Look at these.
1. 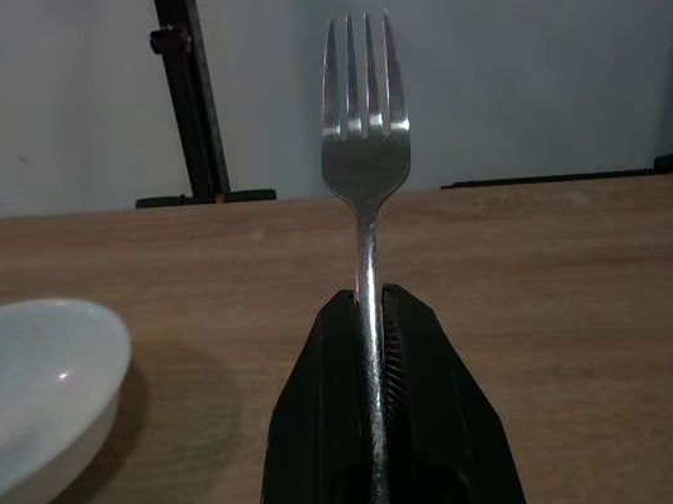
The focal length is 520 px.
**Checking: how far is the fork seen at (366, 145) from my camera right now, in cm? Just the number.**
12

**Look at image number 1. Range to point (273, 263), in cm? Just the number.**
39

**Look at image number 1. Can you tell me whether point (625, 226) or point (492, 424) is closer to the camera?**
point (492, 424)

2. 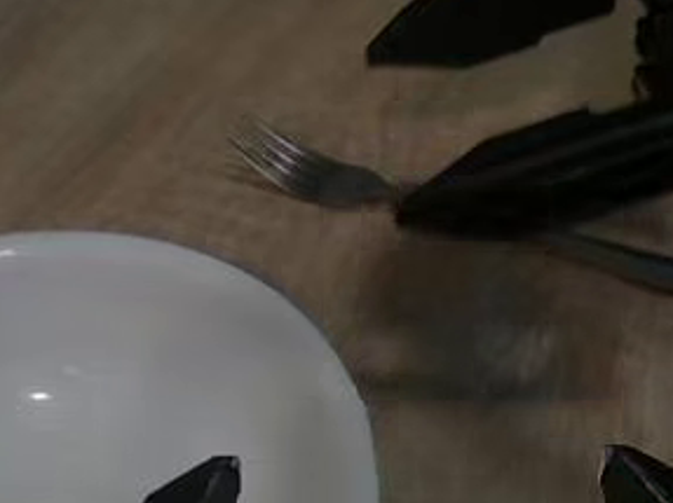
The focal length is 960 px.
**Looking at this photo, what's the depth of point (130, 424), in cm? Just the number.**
23

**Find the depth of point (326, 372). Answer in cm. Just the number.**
21

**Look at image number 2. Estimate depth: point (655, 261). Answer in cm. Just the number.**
29

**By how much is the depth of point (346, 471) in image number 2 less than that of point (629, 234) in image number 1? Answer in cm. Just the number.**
19

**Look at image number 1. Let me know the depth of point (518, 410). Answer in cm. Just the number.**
25

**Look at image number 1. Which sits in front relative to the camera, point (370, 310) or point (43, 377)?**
point (370, 310)

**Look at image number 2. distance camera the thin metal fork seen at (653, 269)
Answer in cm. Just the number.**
29

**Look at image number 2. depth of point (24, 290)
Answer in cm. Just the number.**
24

